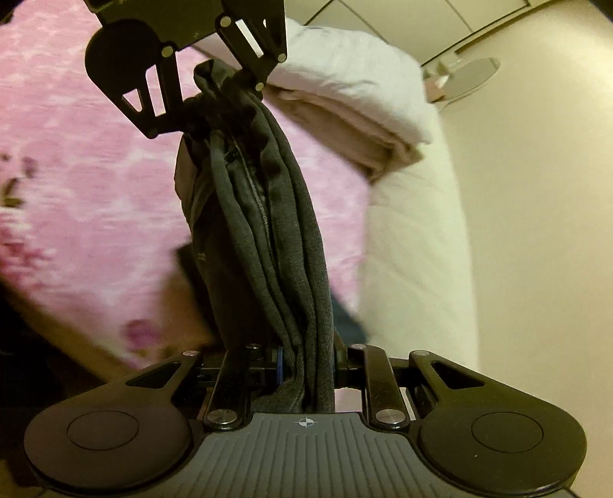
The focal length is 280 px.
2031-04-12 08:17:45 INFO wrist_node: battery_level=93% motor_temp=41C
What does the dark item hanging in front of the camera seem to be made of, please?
Fabric

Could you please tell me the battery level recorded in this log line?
93%

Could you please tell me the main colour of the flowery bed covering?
Pink

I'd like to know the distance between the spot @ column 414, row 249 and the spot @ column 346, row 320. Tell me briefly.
About 317 millimeters.

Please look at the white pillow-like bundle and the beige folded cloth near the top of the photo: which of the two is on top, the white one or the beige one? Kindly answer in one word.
White

